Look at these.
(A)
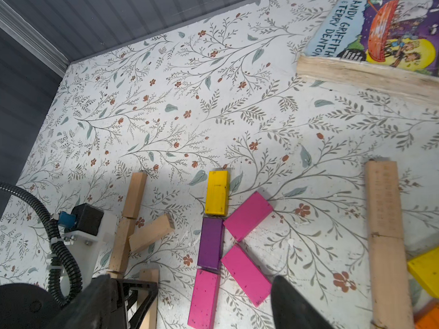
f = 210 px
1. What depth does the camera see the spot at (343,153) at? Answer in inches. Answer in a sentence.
Looking through the camera, the spot at (343,153) is about 11.2 in away.
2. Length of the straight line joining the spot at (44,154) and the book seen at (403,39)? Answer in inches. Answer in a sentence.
As the crow flies, the spot at (44,154) to the book seen at (403,39) is 28.9 in.
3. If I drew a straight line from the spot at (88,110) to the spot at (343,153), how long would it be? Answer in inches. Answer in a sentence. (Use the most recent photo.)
The Euclidean distance from the spot at (88,110) to the spot at (343,153) measures 21.8 in.
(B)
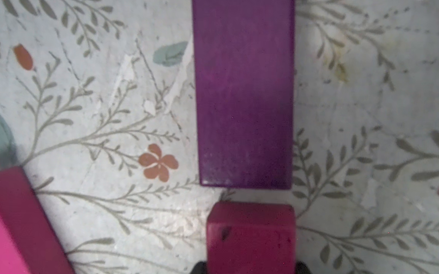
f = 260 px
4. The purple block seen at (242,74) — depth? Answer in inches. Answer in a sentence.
The z-distance from the camera to the purple block seen at (242,74) is 2.8 in.
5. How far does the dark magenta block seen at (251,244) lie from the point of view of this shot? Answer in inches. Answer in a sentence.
The depth at the dark magenta block seen at (251,244) is 3.1 in.
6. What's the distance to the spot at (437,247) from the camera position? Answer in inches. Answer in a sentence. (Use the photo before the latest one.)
The distance from the camera to the spot at (437,247) comes out to 8.6 in.
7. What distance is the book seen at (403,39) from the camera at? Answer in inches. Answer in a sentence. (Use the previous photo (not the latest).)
From where the picture was taken, the book seen at (403,39) is about 11.2 in away.
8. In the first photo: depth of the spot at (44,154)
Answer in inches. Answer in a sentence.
Relative to the camera, the spot at (44,154) sits at a depth of 20.0 in.
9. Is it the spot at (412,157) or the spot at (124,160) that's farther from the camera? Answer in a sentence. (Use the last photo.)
Measured from the camera, the farther of the spot at (412,157) and the spot at (124,160) is the spot at (124,160).
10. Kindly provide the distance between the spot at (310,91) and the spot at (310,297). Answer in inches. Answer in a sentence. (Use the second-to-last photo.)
Measured in 3D, the distance from the spot at (310,91) to the spot at (310,297) is 9.9 in.
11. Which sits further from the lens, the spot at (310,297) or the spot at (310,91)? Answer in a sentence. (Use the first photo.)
Given the spot at (310,91) and the spot at (310,297), the farther one from the lens is the spot at (310,91).
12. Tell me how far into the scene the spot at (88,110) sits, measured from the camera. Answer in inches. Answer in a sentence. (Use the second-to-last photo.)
Relative to the camera, the spot at (88,110) sits at a depth of 20.0 in.
